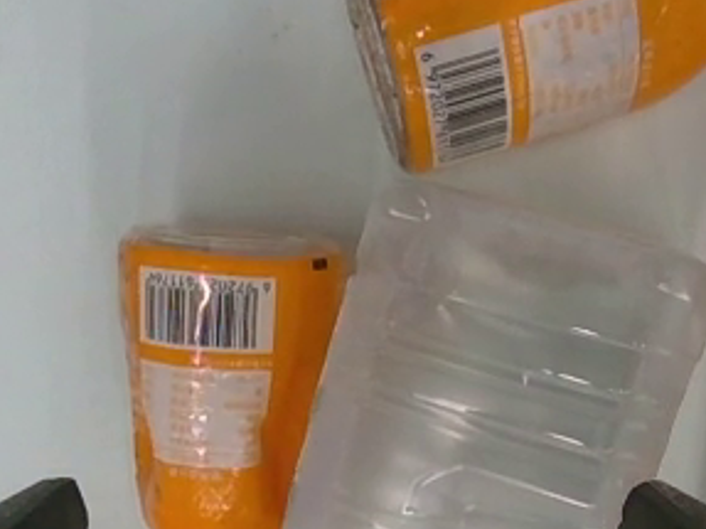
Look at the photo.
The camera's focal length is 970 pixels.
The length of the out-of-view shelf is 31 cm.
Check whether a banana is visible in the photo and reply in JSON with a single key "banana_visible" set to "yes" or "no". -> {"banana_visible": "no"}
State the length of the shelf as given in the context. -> 31 cm
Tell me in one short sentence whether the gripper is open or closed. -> The gripper is open.
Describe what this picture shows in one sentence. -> Two orange packages with white labels and barcodes lie on a pale surface beside a clear, ridged plastic container, with dark gripper tips at the lower corners.
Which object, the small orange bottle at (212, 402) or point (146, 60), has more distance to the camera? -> It would be point (146, 60).
